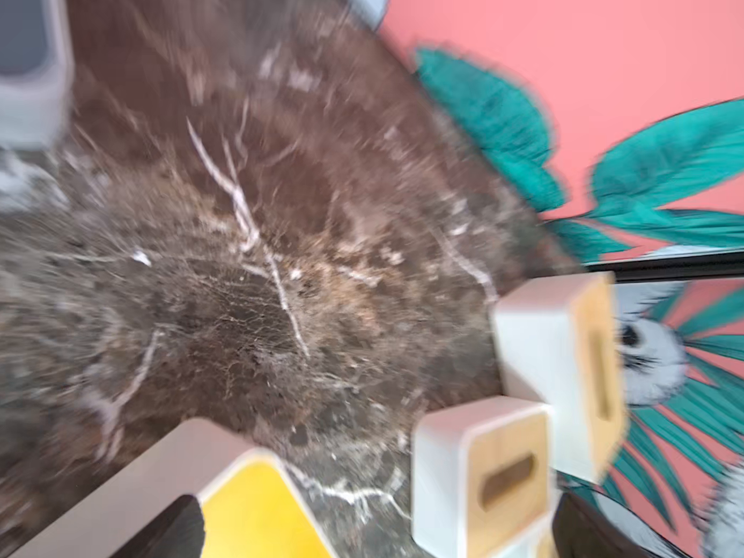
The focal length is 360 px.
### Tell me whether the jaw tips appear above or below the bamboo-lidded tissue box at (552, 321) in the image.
In the image, the jaw tips are below the bamboo-lidded tissue box at (552, 321).

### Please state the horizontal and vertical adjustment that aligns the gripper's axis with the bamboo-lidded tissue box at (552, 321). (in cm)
The alignment correction needed for the bamboo-lidded tissue box at (552, 321) in the gripper frame is 19 centimeters to the right and 10 centimeters down.

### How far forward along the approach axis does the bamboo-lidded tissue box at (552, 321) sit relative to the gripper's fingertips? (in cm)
Only counting the approach direction, the bamboo-lidded tissue box at (552, 321) is forward of the fingertip plane by 28 centimeters.

